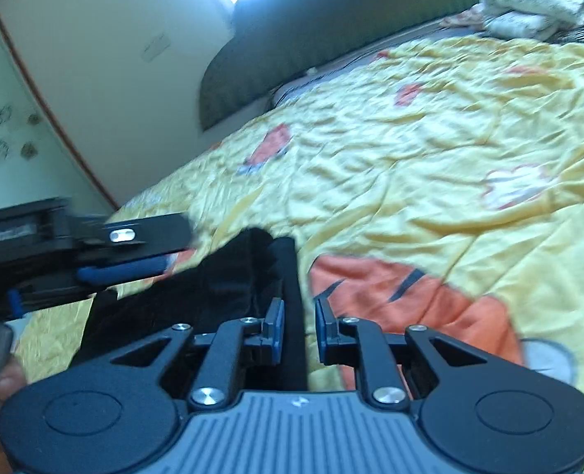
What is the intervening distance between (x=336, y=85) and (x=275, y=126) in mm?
199

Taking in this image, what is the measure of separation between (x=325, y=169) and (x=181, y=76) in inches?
54.79

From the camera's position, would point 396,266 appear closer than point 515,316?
No

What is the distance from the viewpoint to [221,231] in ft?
1.203

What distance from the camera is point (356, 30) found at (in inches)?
48.75

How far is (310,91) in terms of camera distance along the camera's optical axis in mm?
766

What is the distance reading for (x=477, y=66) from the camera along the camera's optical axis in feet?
1.179

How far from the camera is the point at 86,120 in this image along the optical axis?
1.408 m

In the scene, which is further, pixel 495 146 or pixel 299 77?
pixel 299 77

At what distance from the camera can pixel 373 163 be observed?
0.986 ft

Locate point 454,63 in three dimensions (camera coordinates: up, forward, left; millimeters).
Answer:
(293, 408, -272)

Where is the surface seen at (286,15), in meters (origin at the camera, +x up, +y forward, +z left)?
(1.050, 1.193, 0.037)

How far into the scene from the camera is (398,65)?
569mm

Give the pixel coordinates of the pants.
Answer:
[229,283]

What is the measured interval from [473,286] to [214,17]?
1.619m

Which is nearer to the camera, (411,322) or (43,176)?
(411,322)

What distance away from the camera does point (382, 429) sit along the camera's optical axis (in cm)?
4.7

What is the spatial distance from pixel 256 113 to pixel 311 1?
0.641 meters

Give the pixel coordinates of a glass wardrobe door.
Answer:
(2, 135)
